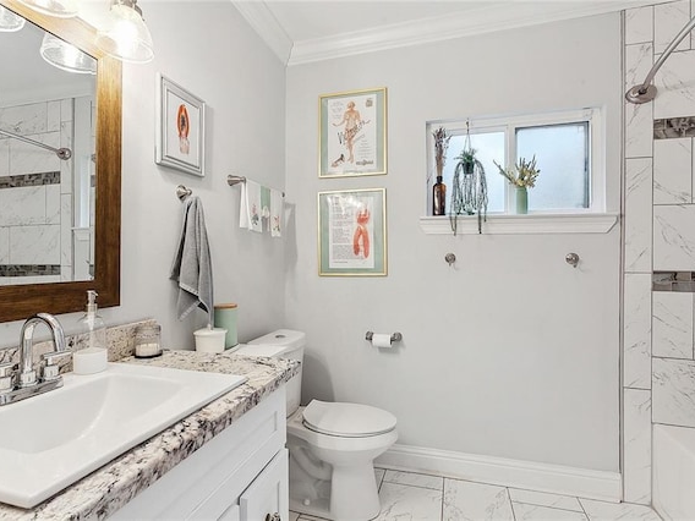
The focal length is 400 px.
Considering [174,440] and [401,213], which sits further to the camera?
[401,213]

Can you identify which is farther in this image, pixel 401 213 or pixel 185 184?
pixel 401 213

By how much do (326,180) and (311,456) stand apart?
1464mm

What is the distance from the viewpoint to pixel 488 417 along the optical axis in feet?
6.87

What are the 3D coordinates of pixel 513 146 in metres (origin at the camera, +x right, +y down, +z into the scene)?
(0.89, -0.62, 2.17)

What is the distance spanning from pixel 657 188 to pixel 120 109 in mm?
2253

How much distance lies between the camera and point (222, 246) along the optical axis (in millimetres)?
1768

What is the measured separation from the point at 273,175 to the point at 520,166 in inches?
52.4

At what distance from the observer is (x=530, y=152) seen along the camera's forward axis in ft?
7.06

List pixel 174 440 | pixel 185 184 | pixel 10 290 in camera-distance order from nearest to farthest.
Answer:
pixel 174 440 → pixel 10 290 → pixel 185 184

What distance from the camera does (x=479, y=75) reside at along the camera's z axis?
2110mm

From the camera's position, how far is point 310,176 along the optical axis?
2.36 m

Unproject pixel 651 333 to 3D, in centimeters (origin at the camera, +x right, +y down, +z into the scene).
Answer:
(142, 34, 190)

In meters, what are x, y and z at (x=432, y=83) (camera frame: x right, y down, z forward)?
(0.46, -0.96, 2.17)

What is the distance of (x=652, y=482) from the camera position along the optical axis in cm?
189

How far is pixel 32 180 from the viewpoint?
1.00 metres

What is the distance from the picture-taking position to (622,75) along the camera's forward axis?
1.94 metres

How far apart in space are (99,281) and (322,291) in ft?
4.32

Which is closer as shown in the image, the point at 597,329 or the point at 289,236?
the point at 597,329

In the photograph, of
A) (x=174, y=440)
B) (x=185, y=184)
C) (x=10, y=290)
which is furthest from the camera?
(x=185, y=184)

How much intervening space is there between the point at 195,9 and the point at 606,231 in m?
2.07

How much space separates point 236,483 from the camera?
91 centimetres

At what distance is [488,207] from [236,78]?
1.46 meters
